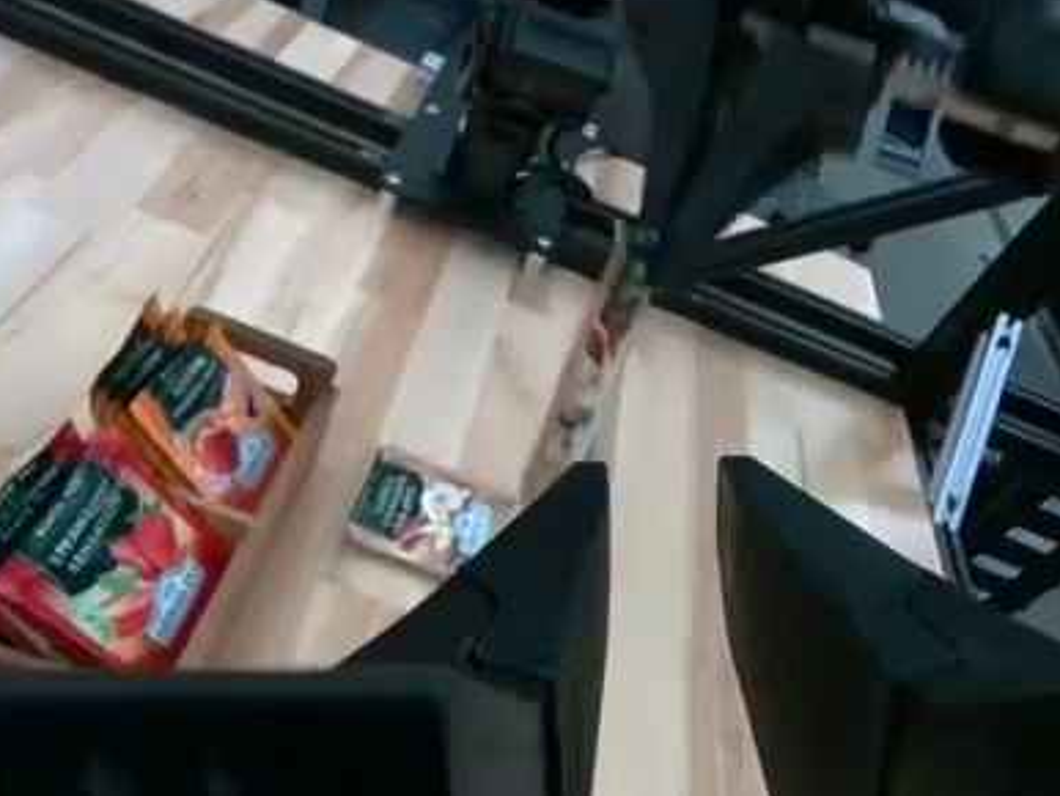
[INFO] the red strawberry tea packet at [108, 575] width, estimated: 0.066 m
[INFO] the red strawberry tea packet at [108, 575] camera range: 0.299 m
